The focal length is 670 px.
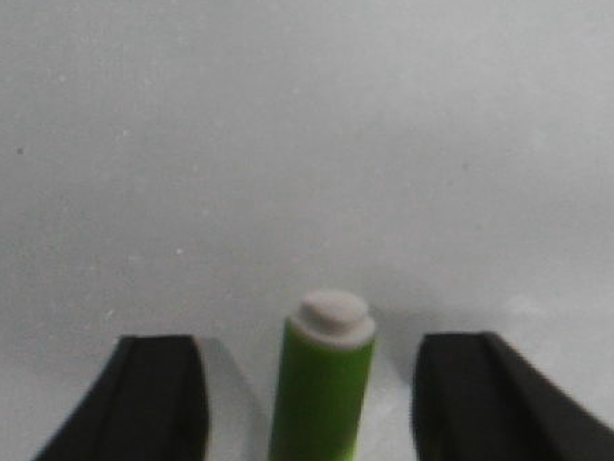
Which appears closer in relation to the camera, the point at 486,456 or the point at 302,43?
the point at 486,456

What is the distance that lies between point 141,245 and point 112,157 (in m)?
0.02

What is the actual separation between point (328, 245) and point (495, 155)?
3.3 centimetres

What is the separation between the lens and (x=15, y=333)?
4.84 inches

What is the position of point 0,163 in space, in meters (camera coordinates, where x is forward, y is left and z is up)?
(0.114, 0.052, 0.011)

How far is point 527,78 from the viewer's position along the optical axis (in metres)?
0.11

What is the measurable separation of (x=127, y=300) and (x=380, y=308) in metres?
0.05

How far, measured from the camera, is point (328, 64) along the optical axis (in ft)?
0.36

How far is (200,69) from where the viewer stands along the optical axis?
11.1 cm

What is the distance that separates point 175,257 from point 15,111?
0.119 ft

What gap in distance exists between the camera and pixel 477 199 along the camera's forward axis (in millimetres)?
119

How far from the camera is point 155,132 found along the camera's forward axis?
11.3 centimetres

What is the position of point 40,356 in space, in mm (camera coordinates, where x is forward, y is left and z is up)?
(125, 49, -23)

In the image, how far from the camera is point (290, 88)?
0.11 metres

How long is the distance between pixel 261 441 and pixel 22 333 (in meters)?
0.05

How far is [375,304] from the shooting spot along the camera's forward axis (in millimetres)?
125

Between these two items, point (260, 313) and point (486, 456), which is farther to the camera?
point (260, 313)

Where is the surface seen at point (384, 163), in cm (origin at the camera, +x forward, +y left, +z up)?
(11.7, -1.4, 1.2)

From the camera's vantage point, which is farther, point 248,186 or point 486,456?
point 248,186

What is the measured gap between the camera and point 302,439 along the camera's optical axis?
0.394 feet

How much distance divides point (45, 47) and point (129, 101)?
1.6cm
